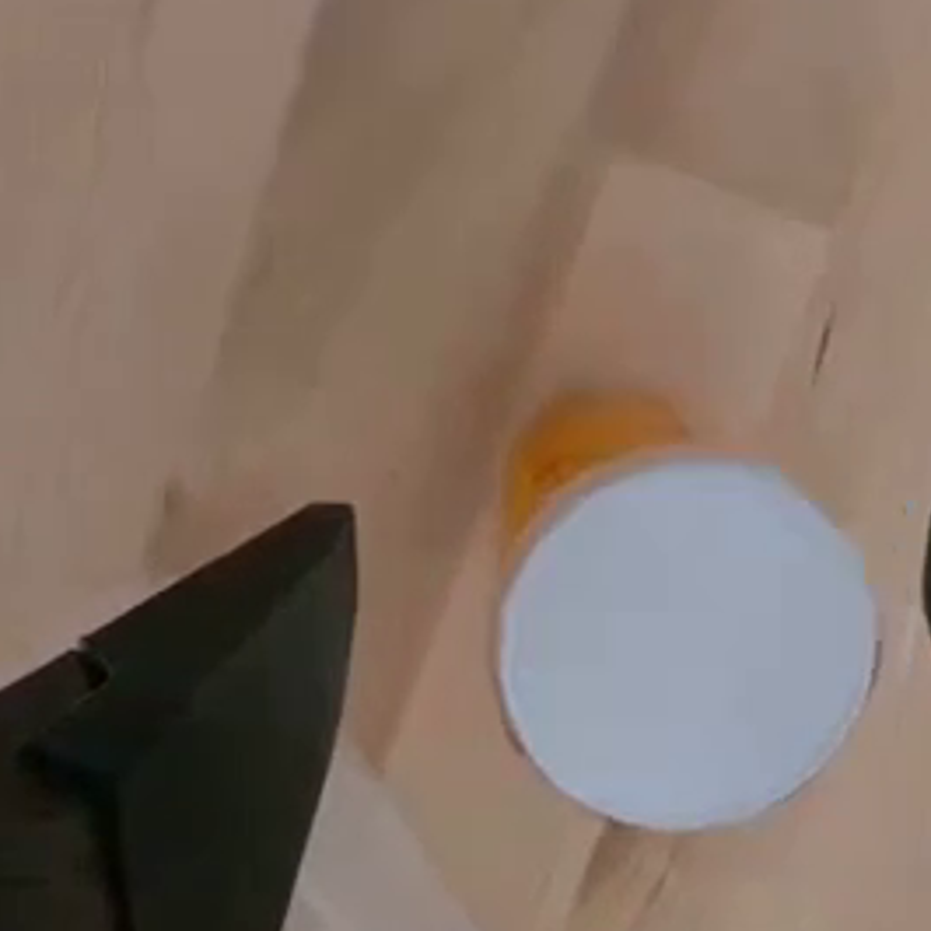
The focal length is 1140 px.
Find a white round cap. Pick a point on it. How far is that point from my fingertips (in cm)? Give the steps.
Where the fingertips would meet: pixel (661, 550), depth ≈ 10.9 cm
White round cap: pixel (691, 607), depth ≈ 13.0 cm
Ahead = object depth - fingertip depth = 13.0 - 10.9 = 2.1 cm
Right of the fingertips ≈ 0.6 cm
Down from the fingertips ≈ 1.0 cm
Straight-line distance = sqrt(ahead^2 + right^2 + down^2) = sqrt(2.1^2 + 0.6^2 + 1.0^2) = 2.4 cm
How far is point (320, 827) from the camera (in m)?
0.20
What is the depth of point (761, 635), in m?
0.13
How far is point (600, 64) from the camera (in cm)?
18.5
